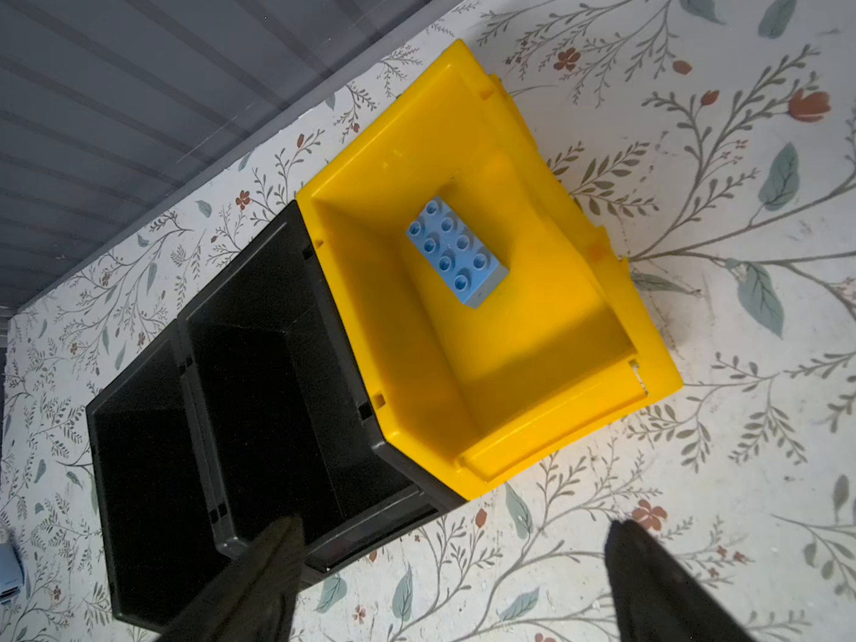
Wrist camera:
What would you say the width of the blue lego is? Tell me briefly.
About 3.0 cm.
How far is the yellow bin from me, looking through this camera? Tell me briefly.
Somewhere near 24.6 cm.
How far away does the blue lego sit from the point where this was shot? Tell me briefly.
24.5 cm.
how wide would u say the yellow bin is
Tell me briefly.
Something like 12.0 cm.
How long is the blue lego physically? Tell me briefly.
About 6.6 cm, I think.
